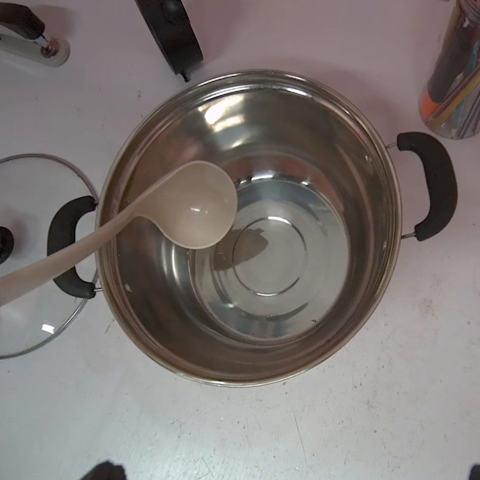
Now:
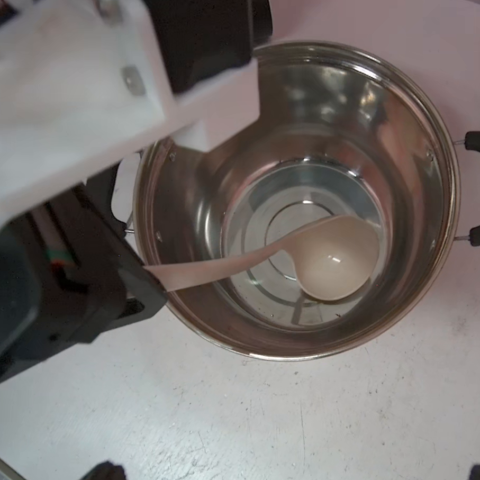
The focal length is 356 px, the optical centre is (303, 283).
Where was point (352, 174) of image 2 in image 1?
[303, 184]
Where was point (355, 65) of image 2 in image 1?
[281, 86]
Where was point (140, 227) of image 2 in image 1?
[107, 283]
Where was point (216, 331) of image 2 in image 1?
[198, 368]
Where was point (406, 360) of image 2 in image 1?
[383, 350]
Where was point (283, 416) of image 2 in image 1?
[279, 426]
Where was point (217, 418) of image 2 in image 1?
[217, 442]
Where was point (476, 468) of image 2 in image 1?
on the gripper
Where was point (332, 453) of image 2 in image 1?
[330, 450]
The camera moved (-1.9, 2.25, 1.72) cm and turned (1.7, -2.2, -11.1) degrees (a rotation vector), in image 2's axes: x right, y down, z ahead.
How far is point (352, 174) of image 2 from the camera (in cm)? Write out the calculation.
Match in image 1: (303, 184)
Lens distortion: small, but non-square pixels can throw off triangulation
Estimated depth ≈ 40.4 cm
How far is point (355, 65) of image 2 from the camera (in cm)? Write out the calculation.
Match in image 1: (281, 86)
Lens distortion: small, but non-square pixels can throw off triangulation
Estimated depth ≈ 31.4 cm
